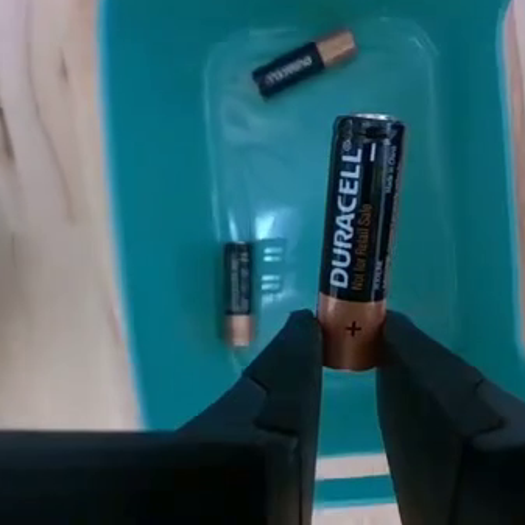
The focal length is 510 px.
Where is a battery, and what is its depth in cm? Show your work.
Position in the image: (369, 136)
Edge pixels: (343, 367), (371, 115)
Apparent span = √((371 - 343)² + (367 - 115)²) = 254 px
Actual span ≈ 4.8 cm
Depth = focal length · actual span / apparent span = 510 · 4.8 / 254 = 9.6 cm
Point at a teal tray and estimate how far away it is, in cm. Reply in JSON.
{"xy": [217, 151], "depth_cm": 24.3}
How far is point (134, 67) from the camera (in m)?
0.183
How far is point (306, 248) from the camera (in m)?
0.246
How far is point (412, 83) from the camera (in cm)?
23.9
